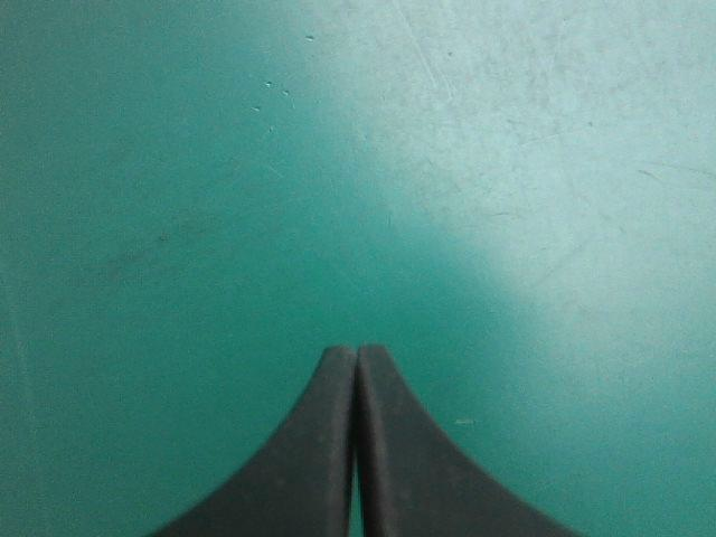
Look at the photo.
From where the camera stands, is the spot at (663, 140) or the spot at (216, 22) closer? Answer in a sentence.
Depth-wise, of the spot at (663, 140) and the spot at (216, 22), the nearer is the spot at (663, 140).
From where the camera stands, is the spot at (69, 470) or the spot at (619, 132) closer? Answer in a sentence.
Depth-wise, of the spot at (69, 470) and the spot at (619, 132), the nearer is the spot at (619, 132).
How far away from the viewer does the spot at (216, 386) sit? Give it in mm. Answer in a sentence.
The picture puts the spot at (216, 386) at a depth of 274 millimeters.
Give an estimate of the distance between the spot at (663, 140) and the spot at (619, 132). Give it in mm. Reply in plain English.
Straight-line distance, the spot at (663, 140) to the spot at (619, 132): 18 millimeters.
